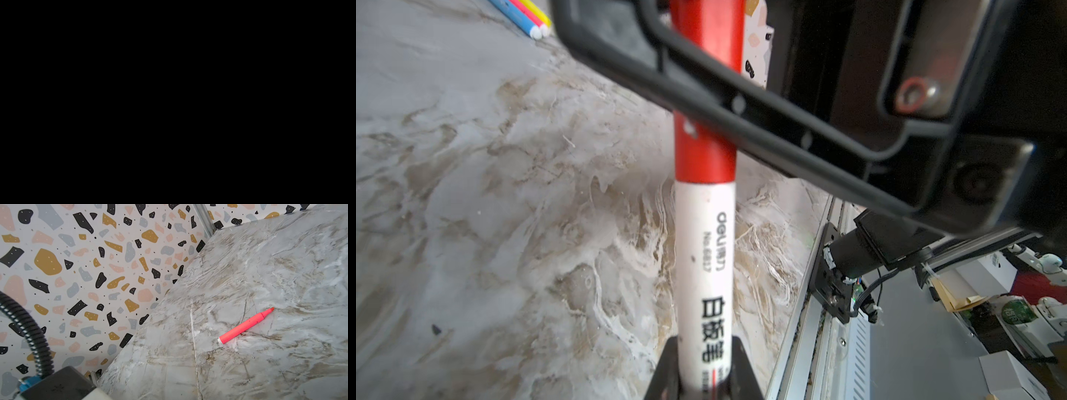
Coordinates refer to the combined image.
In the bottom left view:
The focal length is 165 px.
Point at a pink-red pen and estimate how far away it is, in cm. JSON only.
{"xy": [245, 325], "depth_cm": 32.5}
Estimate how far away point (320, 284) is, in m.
0.301
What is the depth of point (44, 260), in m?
0.461
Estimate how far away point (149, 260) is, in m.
0.632
